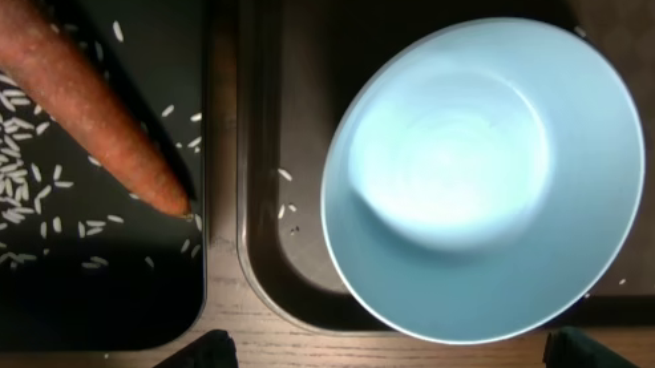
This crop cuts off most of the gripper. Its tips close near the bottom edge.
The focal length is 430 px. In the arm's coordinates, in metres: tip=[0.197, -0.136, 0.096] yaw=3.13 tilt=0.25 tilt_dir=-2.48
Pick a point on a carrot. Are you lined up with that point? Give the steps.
Carrot: pixel (5, 27)
Where the gripper would land: (348, 233)
Offset right in the image ≈ -0.104 m
Offset up in the image ≈ 0.070 m
Image right, in the arm's axes = (cos(yaw), sin(yaw)) = (cos(3.13), sin(3.13)) = (-1.000, 0.012)
Image up, in the arm's axes = (-sin(yaw), cos(yaw)) = (-0.012, -1.000)
Move = offset right × image right + offset up × image up = -0.104 × (-1.000, 0.012) + 0.070 × (-0.012, -1.000) = (0.103, -0.071) m
New position = tip + move = (0.197, -0.136) + (0.103, -0.071) = (0.300, -0.207) m
Length of the move = √(0.103² + (-0.071)²) = 0.125 m
Lined up (within 0.02 m)? 0.125 ≥ 0.02, so no
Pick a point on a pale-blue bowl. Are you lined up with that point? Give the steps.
Pale-blue bowl: pixel (484, 173)
Where the gripper would land: (348, 233)
Offset right in the image ≈ 0.065 m
Offset up in the image ≈ 0.013 m
Image right, in the arm's axes = (cos(yaw), sin(yaw)) = (cos(3.13), sin(3.13)) = (-1.000, 0.012)
Image up, in the arm's axes = (-sin(yaw), cos(yaw)) = (-0.012, -1.000)
Move = offset right × image right + offset up × image up = 0.065 × (-1.000, 0.012) + 0.013 × (-0.012, -1.000) = (-0.065, -0.012) m
New position = tip + move = (0.197, -0.136) + (-0.065, -0.012) = (0.132, -0.148) m
Length of the move = √((-0.065)² + (-0.012)²) = 0.066 m
Lined up (within 0.02 m)? 0.066 ≥ 0.02, so no
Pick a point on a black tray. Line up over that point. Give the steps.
Black tray: pixel (334, 11)
Where the gripper would land: (348, 233)
Offset right in the image ≈ -0.002 m
Offset up in the image ≈ 0.080 m
Image right, in the arm's axes = (cos(yaw), sin(yaw)) = (cos(3.13), sin(3.13)) = (-1.000, 0.012)
Image up, in the arm's axes = (-sin(yaw), cos(yaw)) = (-0.012, -1.000)
Move = offset right × image right + offset up × image up = -0.002 × (-1.000, 0.012) + 0.080 × (-0.012, -1.000) = (0.001, -0.080) m
New position = tip + move = (0.197, -0.136) + (0.001, -0.080) = (0.198, -0.216) m
Length of the move = √(0.001² + (-0.080)²) = 0.080 m
Already lined up (within 0.02 m)? 0.080 ≥ 0.02, so no
